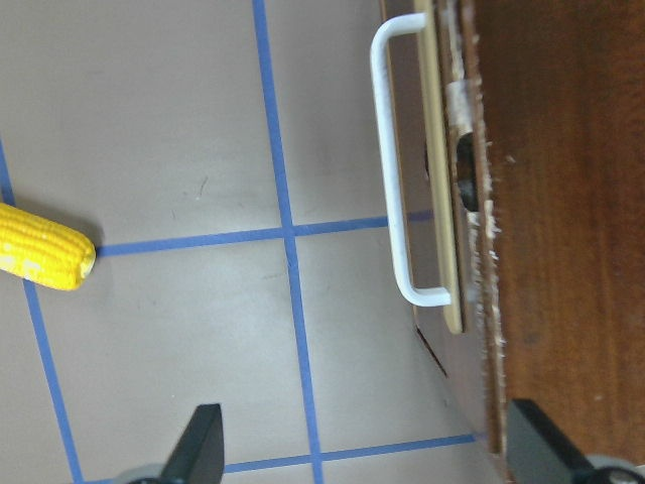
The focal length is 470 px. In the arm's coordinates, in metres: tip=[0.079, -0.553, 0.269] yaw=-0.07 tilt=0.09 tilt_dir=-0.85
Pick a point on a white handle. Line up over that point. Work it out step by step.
White handle: pixel (413, 22)
Going straight down, the gripper lands at: (320, 251)
Error right in the image ~ 0.045 m
Error up in the image ~ 0.157 m
Image right, in the arm's axes = (cos(yaw), sin(yaw)) = (cos(-0.07), sin(-0.07)) = (0.998, -0.070)
Image up, in the arm's axes = (-sin(yaw), cos(yaw)) = (0.070, 0.998)
Move = error right * image right + error up * image up = 0.045 * (0.998, -0.070) + 0.157 * (0.070, 0.998) = (0.056, 0.154) m
New position = tip + move = (0.079, -0.553) + (0.056, 0.154) = (0.135, -0.399) m
Distance to move = sqrt(0.056**2 + 0.154**2) = 0.164 m
Lined up before the move (within 0.02 m)? 0.164 >= 0.02, so no
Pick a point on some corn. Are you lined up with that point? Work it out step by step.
Corn: pixel (45, 252)
Going straight down, the gripper lands at: (320, 251)
Error right in the image ~ -0.227 m
Error up in the image ~ 0.016 m
Image right, in the arm's axes = (cos(yaw), sin(yaw)) = (cos(-0.07), sin(-0.07)) = (0.998, -0.070)
Image up, in the arm's axes = (-sin(yaw), cos(yaw)) = (0.070, 0.998)
Move = error right * image right + error up * image up = -0.227 * (0.998, -0.070) + 0.016 * (0.070, 0.998) = (-0.225, 0.032) m
New position = tip + move = (0.079, -0.553) + (-0.225, 0.032) = (-0.146, -0.521) m
Distance to move = sqrt((-0.225)**2 + 0.032**2) = 0.227 m
Lined up (within 0.02 m)? 0.227 >= 0.02, so no
